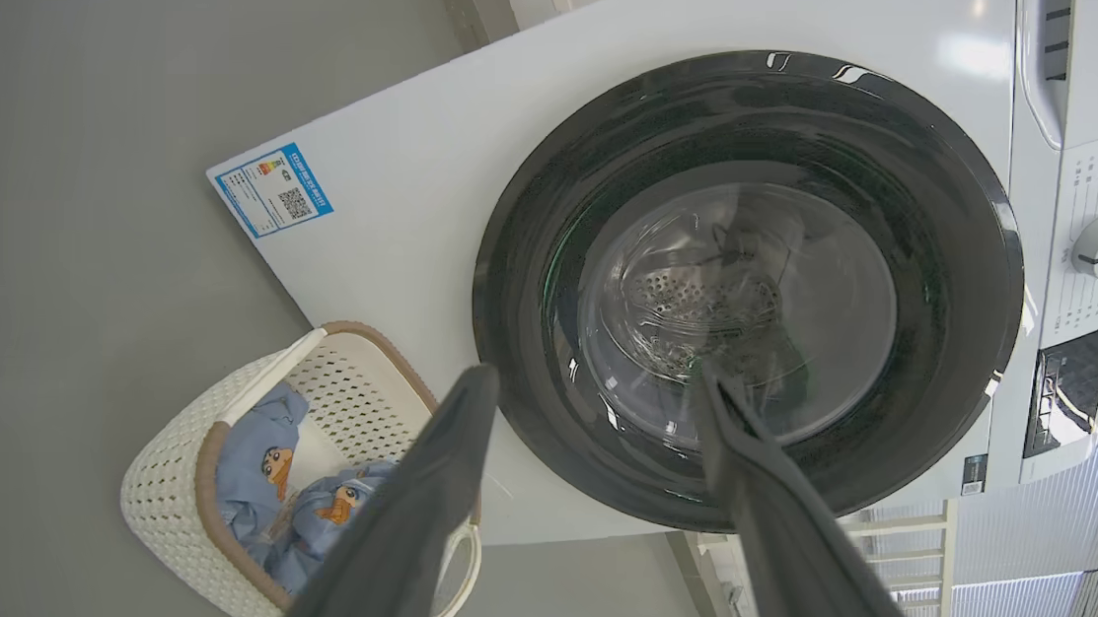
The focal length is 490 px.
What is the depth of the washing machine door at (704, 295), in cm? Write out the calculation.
True size ≈ 43.6 cm
Edges: (474, 330), (1021, 247)
Apparent size = √((1021 - 474)² + (330 - 247)²) = 553 px
Depth = focal length · true size / apparent size = 490 · 43.6 / 553 = 38.6 cm
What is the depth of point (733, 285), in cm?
48.3
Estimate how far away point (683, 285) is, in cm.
49.2
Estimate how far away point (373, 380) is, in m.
0.491
